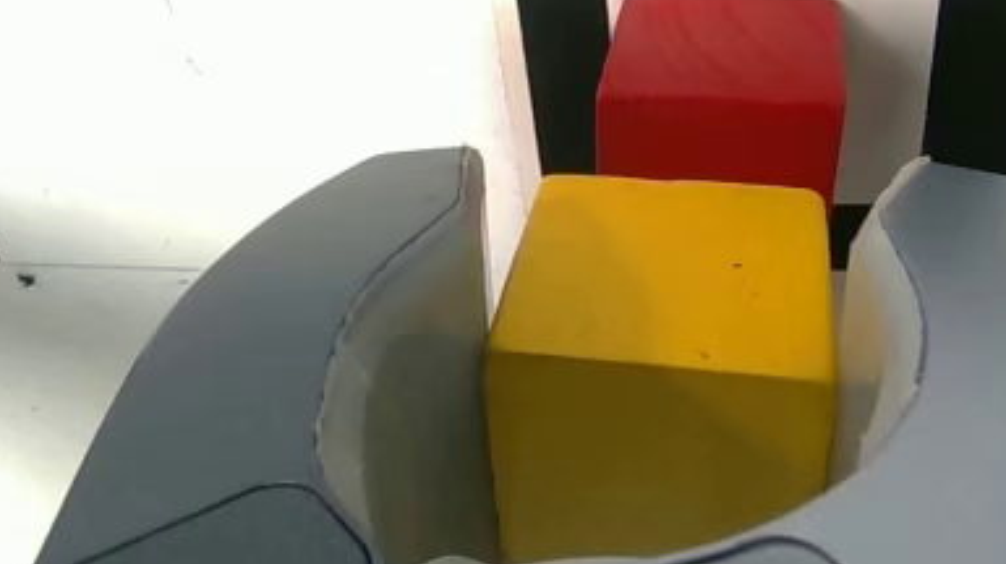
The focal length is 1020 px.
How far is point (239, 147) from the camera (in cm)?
24.4
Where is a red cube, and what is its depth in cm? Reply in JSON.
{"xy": [719, 82], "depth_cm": 16.7}
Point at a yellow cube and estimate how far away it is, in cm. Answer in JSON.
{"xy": [662, 335], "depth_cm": 11.4}
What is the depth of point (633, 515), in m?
0.12
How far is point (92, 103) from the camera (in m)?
0.24
